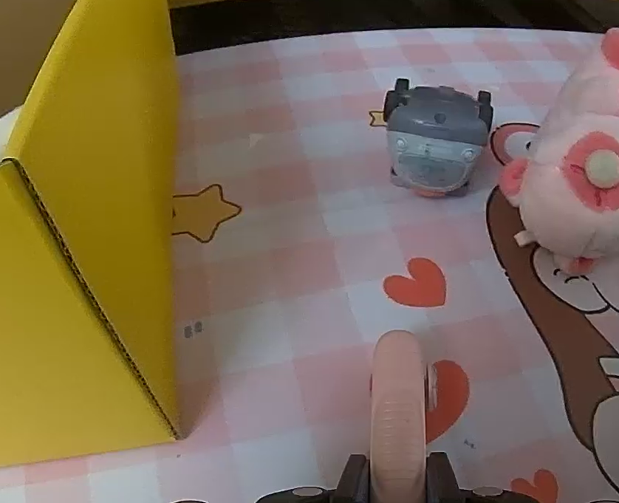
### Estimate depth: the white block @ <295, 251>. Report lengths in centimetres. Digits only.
white block not found

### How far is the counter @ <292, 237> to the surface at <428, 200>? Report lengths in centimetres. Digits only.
6.3

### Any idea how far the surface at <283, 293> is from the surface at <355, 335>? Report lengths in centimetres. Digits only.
3.3

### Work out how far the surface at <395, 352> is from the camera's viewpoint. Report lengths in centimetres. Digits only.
15.8

